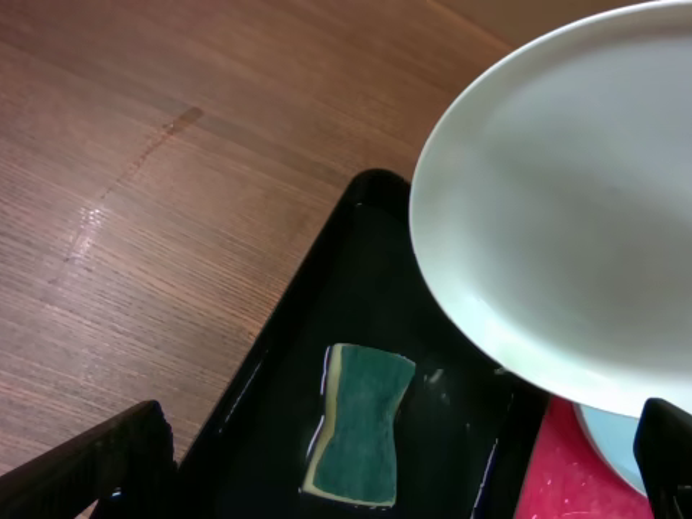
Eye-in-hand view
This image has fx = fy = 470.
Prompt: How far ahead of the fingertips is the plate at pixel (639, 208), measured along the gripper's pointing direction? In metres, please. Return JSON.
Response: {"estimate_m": 0.104}

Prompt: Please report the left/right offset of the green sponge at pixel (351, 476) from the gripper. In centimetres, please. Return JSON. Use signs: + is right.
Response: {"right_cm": -3.3}

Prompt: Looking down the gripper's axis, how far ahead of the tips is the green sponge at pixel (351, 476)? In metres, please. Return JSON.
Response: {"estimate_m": 0.130}

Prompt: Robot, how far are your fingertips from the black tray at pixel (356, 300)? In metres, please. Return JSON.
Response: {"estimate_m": 0.241}

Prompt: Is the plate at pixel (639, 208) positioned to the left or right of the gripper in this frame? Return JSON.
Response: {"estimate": "right"}

